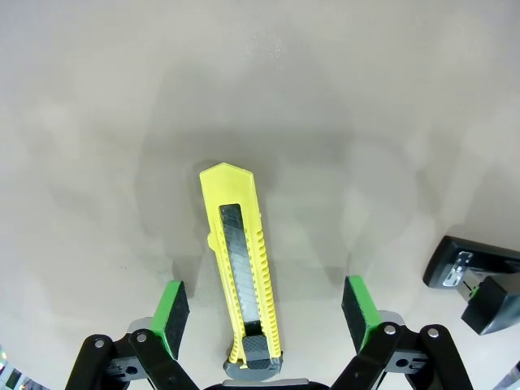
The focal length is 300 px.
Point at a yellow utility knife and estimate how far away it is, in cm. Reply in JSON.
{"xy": [236, 239], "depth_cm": 13.5}
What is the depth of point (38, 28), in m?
0.098
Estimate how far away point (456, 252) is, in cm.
14.0
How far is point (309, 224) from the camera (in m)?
0.140
